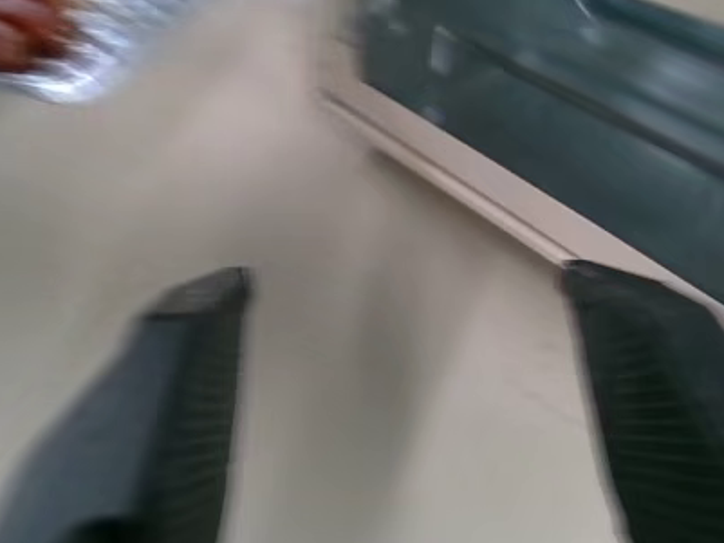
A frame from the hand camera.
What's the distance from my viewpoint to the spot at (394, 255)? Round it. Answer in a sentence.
It's roughly 12 in from the lens.

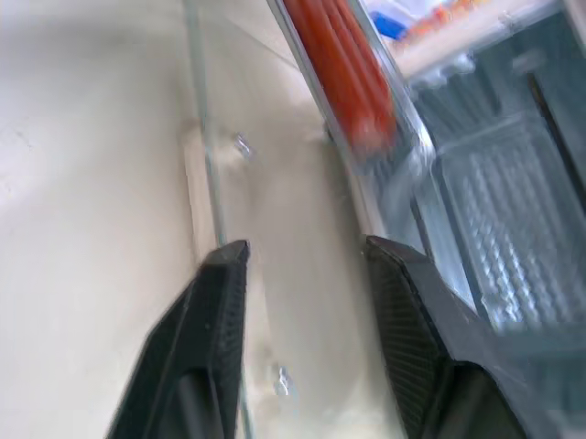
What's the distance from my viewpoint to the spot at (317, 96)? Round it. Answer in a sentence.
It's roughly 6 in from the lens.

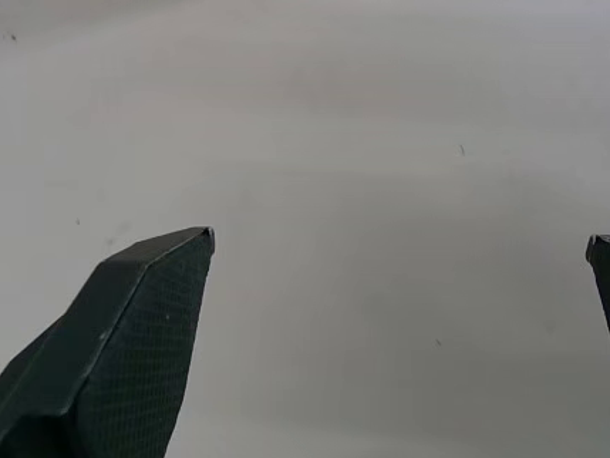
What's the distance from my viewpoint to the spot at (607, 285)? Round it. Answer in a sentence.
It's roughly 3 in from the lens.

